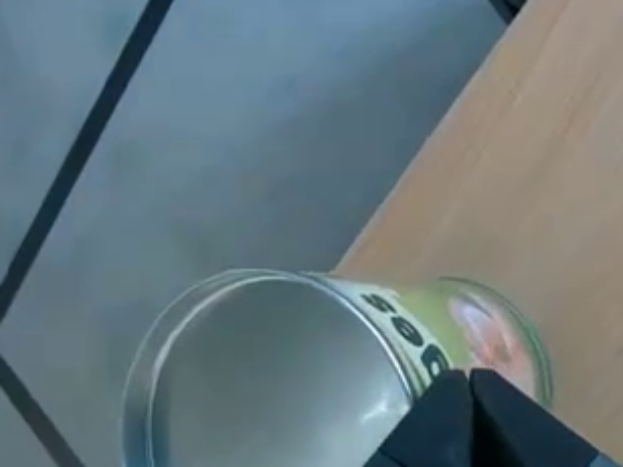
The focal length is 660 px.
[request] In this image, which is closer: the point at (140, 164) or the point at (365, 39)?
[1] the point at (140, 164) [2] the point at (365, 39)
[reply] [2] the point at (365, 39)
[request] In this image, which is closer: the point at (314, 11) or the point at (29, 465)?
[1] the point at (314, 11) [2] the point at (29, 465)
[reply] [1] the point at (314, 11)
[request] In this image, which is closer: the point at (158, 166) or the point at (268, 352)?
[1] the point at (158, 166) [2] the point at (268, 352)
[reply] [2] the point at (268, 352)
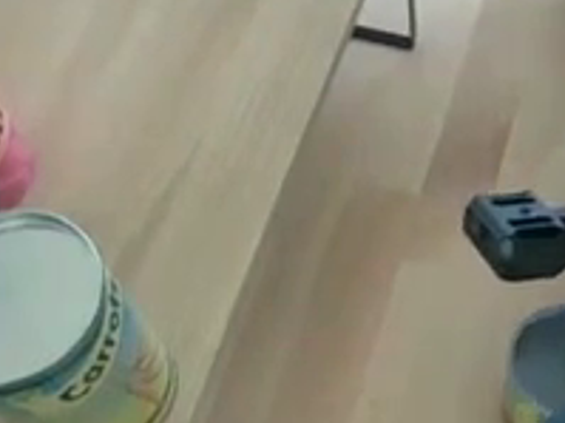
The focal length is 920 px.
[request] In this image, which is closer: the point at (498, 100) or the point at (9, 29)?
[1] the point at (498, 100) [2] the point at (9, 29)
[reply] [2] the point at (9, 29)
[request] In this image, which is closer: the point at (52, 336) or the point at (478, 38)?
[1] the point at (52, 336) [2] the point at (478, 38)
[reply] [1] the point at (52, 336)
[request] In this image, which is closer: the point at (552, 296) or the point at (126, 183)?
[1] the point at (126, 183) [2] the point at (552, 296)
[reply] [1] the point at (126, 183)
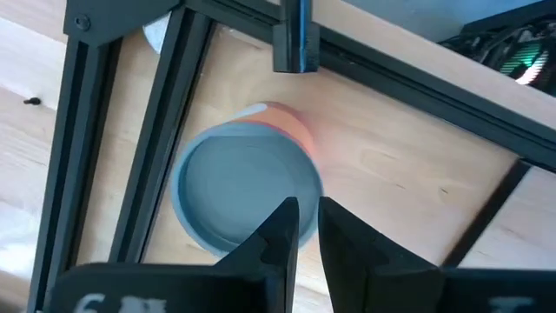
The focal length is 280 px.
[request] In this image, which is closer: the point at (281, 209) or the point at (458, 129)?
[1] the point at (458, 129) [2] the point at (281, 209)
[reply] [2] the point at (281, 209)
[request] In this image, which is closer: the point at (35, 276) or the point at (327, 156)?
[1] the point at (327, 156) [2] the point at (35, 276)
[reply] [1] the point at (327, 156)
